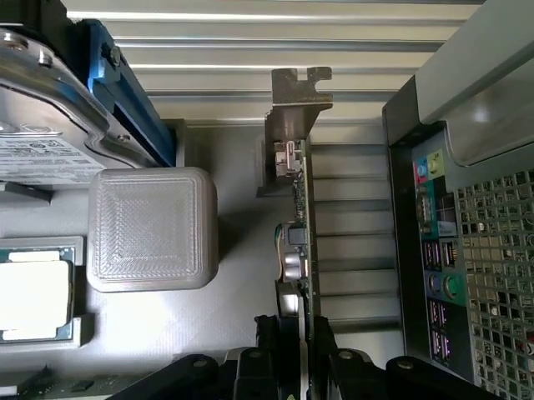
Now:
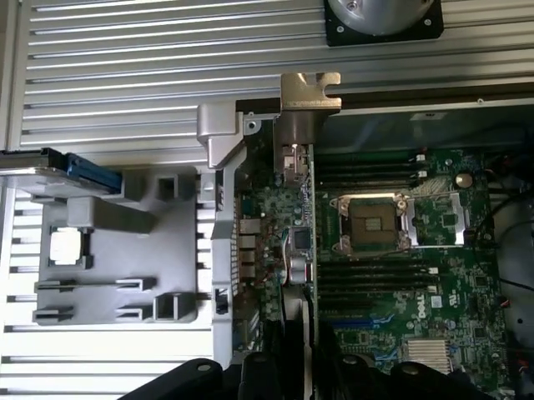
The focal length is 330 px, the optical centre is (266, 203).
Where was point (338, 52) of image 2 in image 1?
out of view
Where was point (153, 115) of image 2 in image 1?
[219, 28]
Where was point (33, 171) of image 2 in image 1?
out of view
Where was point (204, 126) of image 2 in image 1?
out of view
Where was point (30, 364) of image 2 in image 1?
out of view
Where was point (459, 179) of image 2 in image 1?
out of view
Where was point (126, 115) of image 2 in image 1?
[162, 25]
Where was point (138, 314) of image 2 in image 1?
out of view
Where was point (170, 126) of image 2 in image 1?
[255, 51]
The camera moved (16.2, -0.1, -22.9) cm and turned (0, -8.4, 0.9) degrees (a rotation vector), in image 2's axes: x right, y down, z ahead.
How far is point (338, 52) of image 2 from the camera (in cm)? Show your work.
Same point in image 1: out of view, so can't triangulate
Depth ≈ 46.4 cm
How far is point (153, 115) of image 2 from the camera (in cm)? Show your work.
Same point in image 1: (219, 28)
Lens distortion: small
Corrected for the turn = (219, 28) rotated by (0, 8.4, -0.9) degrees = (265, 30)
Disparity in x = 265 − 153 = 112 px
Pixels from centre = 265 − 266 = -1 px
Depth = (focal length × move right − pixels from centre × move ahead) ÷ disparity = (330 × 16.2 − (-1) × (-22.9)) ÷ 112 = (5346 − 22.9) ÷ 112 = 5323.1 ÷ 112 = 47.5 cm
